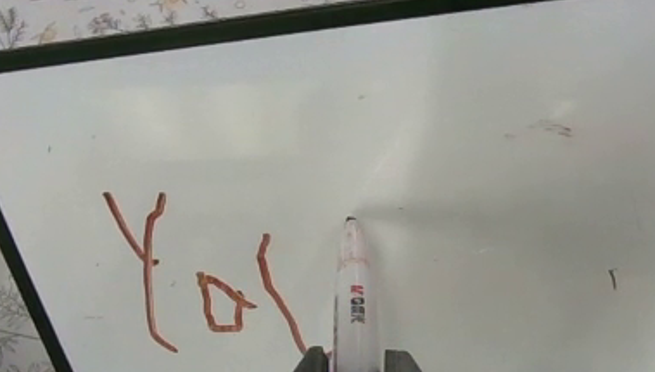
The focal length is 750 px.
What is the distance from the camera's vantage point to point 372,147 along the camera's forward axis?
0.665 feet

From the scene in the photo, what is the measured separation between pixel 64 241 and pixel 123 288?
0.073 ft

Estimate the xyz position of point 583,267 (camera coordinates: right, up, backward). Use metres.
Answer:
(0.074, -0.023, -0.210)

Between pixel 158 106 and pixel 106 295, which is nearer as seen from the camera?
pixel 158 106

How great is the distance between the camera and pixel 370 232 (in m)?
0.214

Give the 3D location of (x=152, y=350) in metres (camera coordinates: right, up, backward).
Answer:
(-0.057, -0.054, -0.243)

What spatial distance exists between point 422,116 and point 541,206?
0.137ft

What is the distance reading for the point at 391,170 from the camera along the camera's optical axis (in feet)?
0.672

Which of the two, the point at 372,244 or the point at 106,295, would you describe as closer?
the point at 372,244

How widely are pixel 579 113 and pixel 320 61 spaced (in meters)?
0.067

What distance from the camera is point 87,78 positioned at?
0.210 meters

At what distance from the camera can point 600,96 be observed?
0.189 meters

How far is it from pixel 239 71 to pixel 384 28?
1.55 inches

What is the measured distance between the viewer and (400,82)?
7.64 inches

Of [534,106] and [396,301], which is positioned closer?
[534,106]

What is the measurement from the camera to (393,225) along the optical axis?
0.695 ft

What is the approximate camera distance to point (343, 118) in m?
0.200

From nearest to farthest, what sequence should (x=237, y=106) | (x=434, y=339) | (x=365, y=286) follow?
(x=365, y=286) < (x=237, y=106) < (x=434, y=339)

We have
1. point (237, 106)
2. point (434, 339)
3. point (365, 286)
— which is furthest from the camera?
point (434, 339)

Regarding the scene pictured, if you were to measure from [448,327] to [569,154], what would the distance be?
6.5cm

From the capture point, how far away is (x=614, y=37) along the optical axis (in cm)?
18.2

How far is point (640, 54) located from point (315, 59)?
0.080 m

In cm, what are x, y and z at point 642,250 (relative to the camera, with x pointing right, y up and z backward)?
(8.8, -1.8, -20.5)
